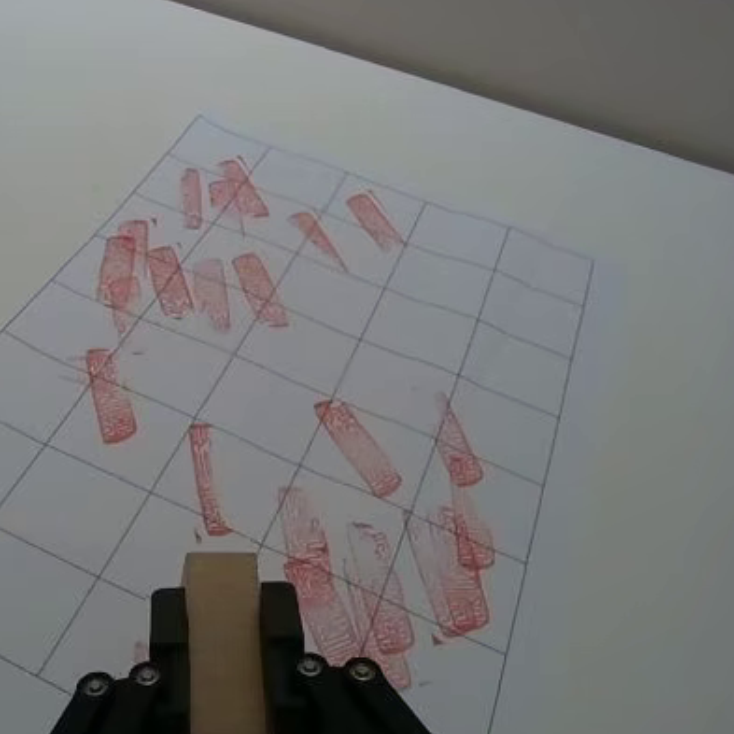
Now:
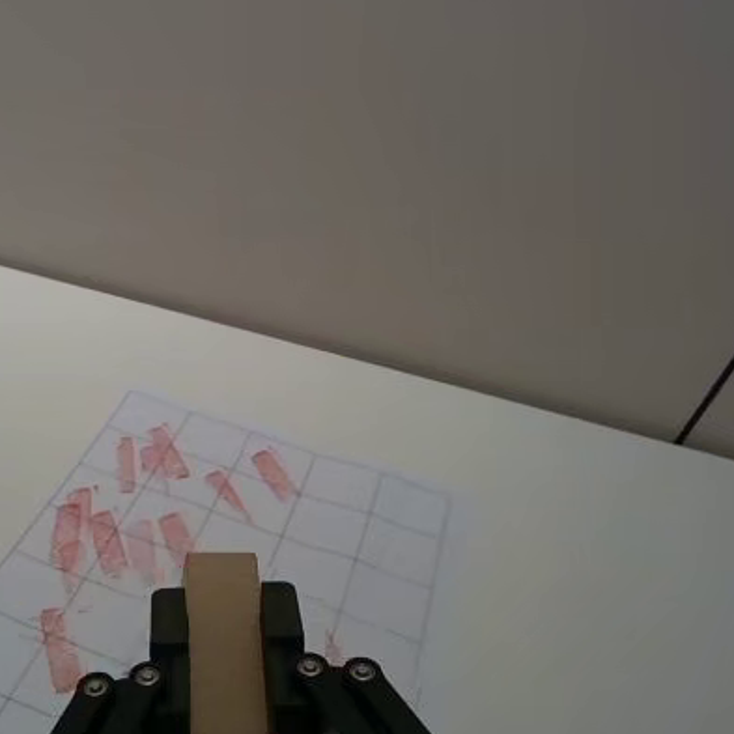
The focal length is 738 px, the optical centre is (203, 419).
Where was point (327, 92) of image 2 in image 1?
out of view
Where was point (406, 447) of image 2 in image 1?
[538, 201]
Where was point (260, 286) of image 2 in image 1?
[363, 3]
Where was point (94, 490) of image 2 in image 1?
[151, 223]
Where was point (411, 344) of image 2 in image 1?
[548, 86]
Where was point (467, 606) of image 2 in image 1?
[615, 381]
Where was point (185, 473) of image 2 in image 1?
[264, 212]
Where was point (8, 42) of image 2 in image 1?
out of view
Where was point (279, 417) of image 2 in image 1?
[381, 158]
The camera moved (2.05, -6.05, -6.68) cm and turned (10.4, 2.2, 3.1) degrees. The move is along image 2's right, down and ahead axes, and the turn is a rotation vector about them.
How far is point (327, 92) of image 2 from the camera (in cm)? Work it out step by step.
Match in image 1: out of view, so can't triangulate
Depth by eye ≈ 39.3 cm
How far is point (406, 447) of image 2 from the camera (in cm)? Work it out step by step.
Match in image 1: (538, 201)
Lens distortion: small
Without the rotation = (538, 201) rotated by (-10.4, -2.2, -3.1) degrees = (485, 327)
Disparity in y = 327 − 447 = -120 px
Pixels from centre = 327 − 419 = -92 px
Depth = (focal length × move down − pixels from centre × move ahead) / disparity = (738 × (-6.05) − (-92) × (-6.68)) / (-120) = (-4464.9 − 614.56) / (-120) = -5079.46 / (-120) = 42.3 cm
